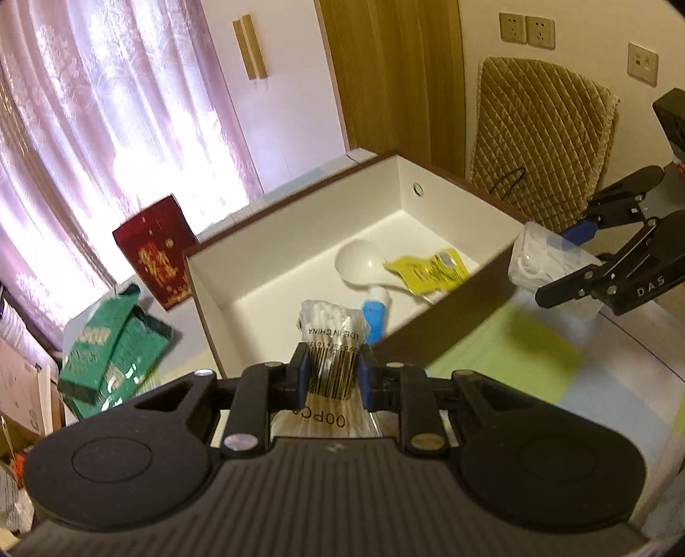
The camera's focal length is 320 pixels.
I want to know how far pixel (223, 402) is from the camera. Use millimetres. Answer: About 91 millimetres.
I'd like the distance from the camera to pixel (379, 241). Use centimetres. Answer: Maybe 48.3 centimetres.
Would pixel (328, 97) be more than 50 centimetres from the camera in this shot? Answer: yes
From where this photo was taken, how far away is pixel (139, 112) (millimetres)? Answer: The camera is 1011 millimetres from pixel (139, 112).
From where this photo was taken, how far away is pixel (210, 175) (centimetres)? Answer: Roughly 137.3 centimetres from the viewpoint.
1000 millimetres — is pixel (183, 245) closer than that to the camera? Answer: yes
